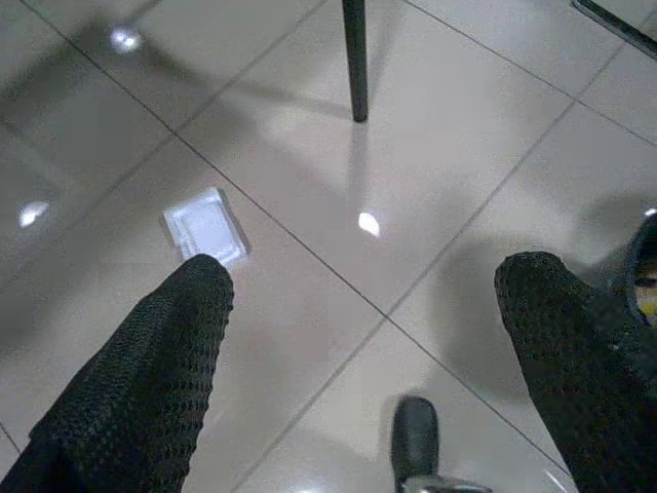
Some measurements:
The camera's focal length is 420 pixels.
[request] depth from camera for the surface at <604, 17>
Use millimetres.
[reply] 835
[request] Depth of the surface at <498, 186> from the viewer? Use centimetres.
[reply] 74.0
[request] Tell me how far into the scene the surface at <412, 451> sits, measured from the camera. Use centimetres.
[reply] 57.8
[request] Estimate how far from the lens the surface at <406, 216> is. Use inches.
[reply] 28.7
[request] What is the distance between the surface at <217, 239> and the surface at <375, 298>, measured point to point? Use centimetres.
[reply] 28.4
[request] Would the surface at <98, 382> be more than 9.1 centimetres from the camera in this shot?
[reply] no
